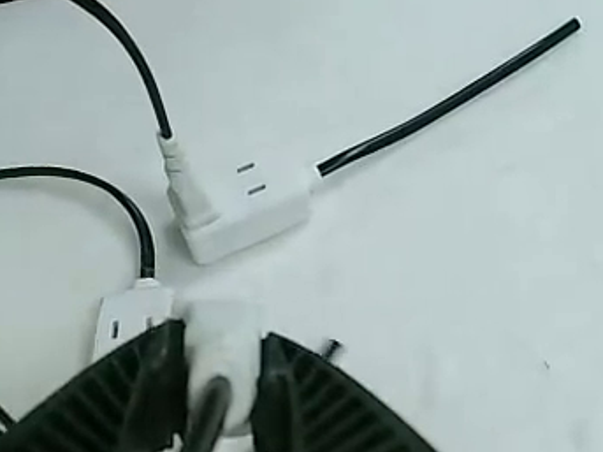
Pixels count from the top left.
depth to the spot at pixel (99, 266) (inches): 12.0
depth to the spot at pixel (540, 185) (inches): 11.8
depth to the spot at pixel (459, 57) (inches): 13.5
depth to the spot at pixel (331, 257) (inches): 11.5
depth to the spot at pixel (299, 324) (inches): 11.0
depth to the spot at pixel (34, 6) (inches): 16.0
